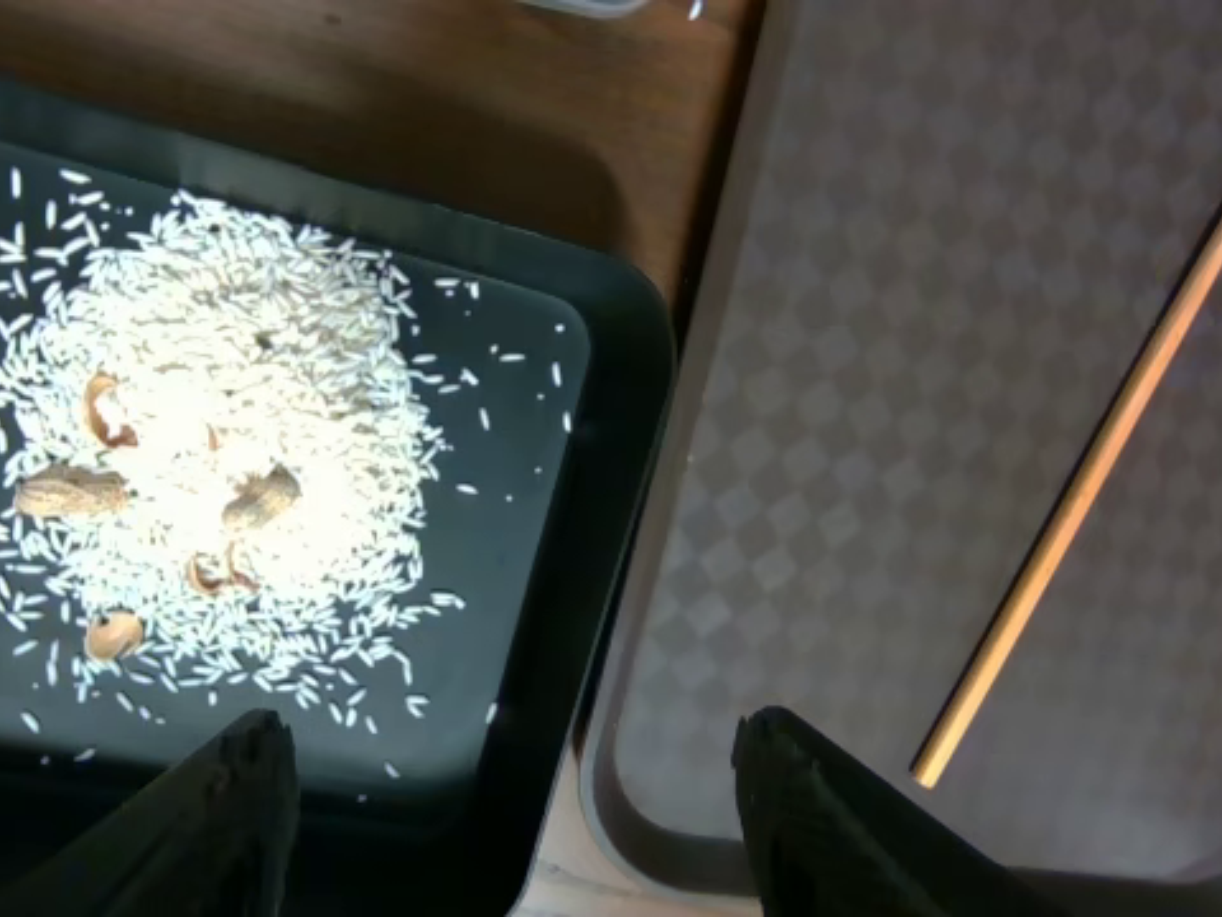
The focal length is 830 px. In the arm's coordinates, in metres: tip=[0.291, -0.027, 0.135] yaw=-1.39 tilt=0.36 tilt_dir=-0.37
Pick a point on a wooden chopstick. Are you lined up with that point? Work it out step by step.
Wooden chopstick: pixel (1162, 345)
Where the gripper would land: (411, 505)
Error right in the picture ≈ 0.242 m
Error up in the picture ≈ 0.046 m
Picture right, in the arm's axes = (cos(yaw), sin(yaw)) = (cos(-1.39), sin(-1.39)) = (0.180, -0.984)
Picture up, in the arm's axes = (-sin(yaw), cos(yaw)) = (0.984, 0.180)
Move = error right × picture right + error up × picture up = 0.242 × (0.180, -0.984) + 0.046 × (0.984, 0.180) = (0.089, -0.230) m
Target = tip + move = (0.291, -0.027) + (0.089, -0.230) = (0.380, -0.257) m
Length of the move = √(0.089² + (-0.230)²) = 0.247 m
Lined up (within 0.02 m)? 0.247 ≥ 0.02, so no
